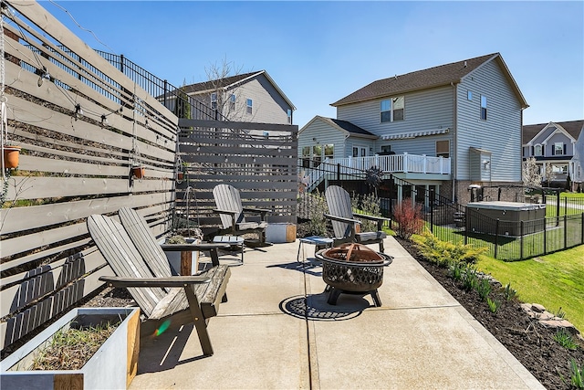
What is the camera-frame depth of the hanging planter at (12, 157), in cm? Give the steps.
Edges: (12, 146), (12, 169)
Real size across the line of sight ≈ 13.5 cm
Apparent size = 169 - 146 = 23 px
Focal length ≈ 360 px
Distance = focal length · real size / apparent size = 360 · 13.5 / 23 = 211.3 cm
